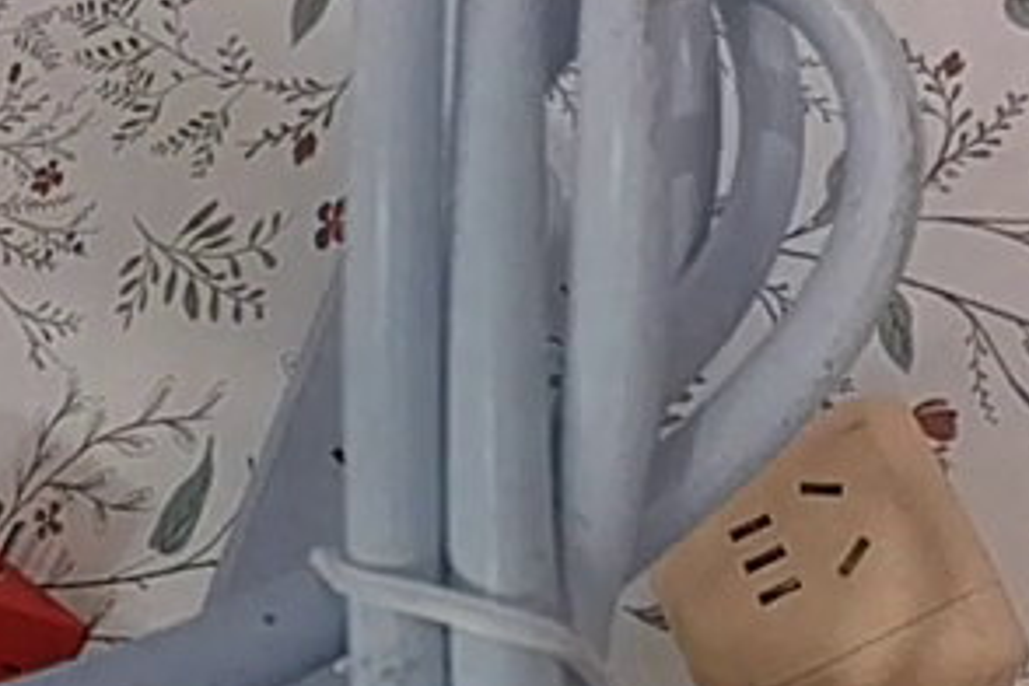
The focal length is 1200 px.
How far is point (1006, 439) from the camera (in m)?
0.248
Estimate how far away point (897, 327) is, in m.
0.267
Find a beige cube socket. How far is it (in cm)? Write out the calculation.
Pixel: (838, 610)
Opposite edges: (687, 659), (974, 530)
Size in pixels = √((974 − 687)² + (659 − 530)²) = 315 px
Real size ≈ 5.5 cm
Distance = focal length × real size ÷ size in pixels = 1200 × 5.5 ÷ 315 = 21.0 cm
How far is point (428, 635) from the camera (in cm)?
7.6
